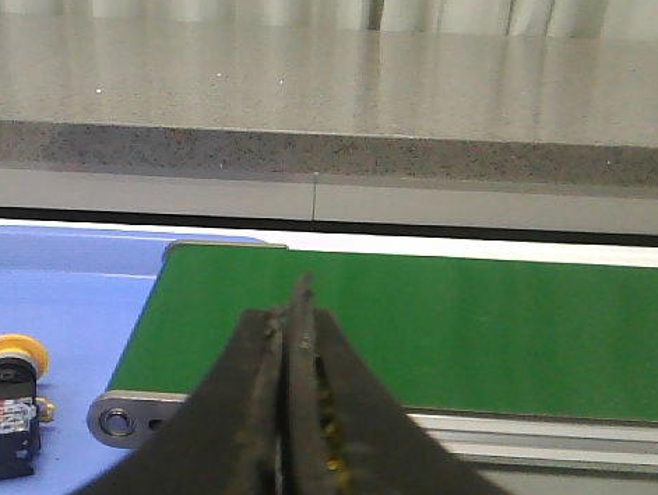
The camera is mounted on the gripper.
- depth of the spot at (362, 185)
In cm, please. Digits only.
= 62.0
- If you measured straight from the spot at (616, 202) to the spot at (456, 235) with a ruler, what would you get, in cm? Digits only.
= 14.2
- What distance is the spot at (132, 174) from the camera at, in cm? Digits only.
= 60.9
